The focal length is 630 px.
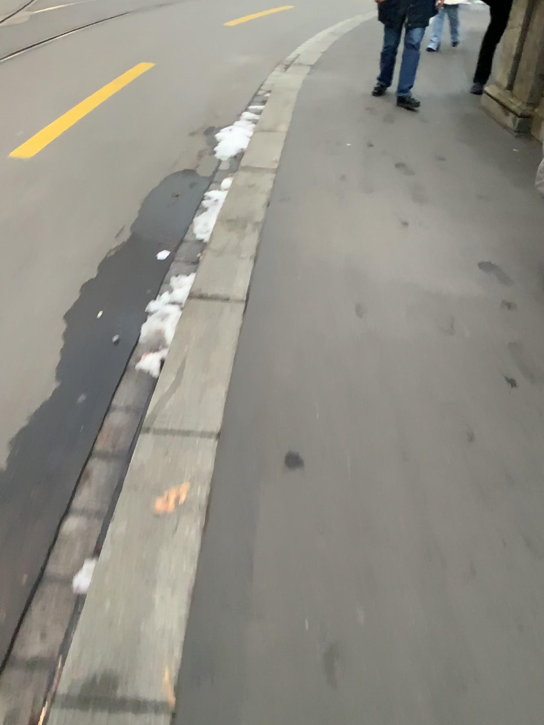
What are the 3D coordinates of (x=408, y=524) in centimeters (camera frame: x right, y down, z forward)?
(36, 42, 166)

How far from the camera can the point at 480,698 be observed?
131 centimetres

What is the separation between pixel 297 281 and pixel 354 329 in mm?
419

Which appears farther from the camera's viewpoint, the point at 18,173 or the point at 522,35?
the point at 522,35

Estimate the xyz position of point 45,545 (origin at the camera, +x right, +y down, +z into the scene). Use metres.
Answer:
(-0.60, 0.48, 1.68)

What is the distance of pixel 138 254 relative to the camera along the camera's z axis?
3.06 m

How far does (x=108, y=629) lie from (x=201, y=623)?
20cm

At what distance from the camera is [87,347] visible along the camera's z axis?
240 cm

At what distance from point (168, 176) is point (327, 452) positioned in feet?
8.61

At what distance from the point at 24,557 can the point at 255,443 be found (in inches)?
27.2

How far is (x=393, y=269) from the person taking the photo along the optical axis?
2841 millimetres

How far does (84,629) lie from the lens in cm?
140

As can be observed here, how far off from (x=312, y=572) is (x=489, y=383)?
1.02 m

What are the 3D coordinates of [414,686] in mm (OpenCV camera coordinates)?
(295, 671, 1323)

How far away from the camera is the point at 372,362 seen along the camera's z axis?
2.25 meters

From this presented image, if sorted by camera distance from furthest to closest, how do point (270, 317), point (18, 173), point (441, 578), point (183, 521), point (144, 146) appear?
point (144, 146), point (18, 173), point (270, 317), point (183, 521), point (441, 578)

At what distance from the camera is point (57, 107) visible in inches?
194

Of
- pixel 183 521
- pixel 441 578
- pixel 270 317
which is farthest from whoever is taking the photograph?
pixel 270 317

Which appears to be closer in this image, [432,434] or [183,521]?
[183,521]

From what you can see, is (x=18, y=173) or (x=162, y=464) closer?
(x=162, y=464)

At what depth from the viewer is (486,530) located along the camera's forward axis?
166 centimetres

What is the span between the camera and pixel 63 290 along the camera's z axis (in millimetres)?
2732

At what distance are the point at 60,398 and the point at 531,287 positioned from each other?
199cm
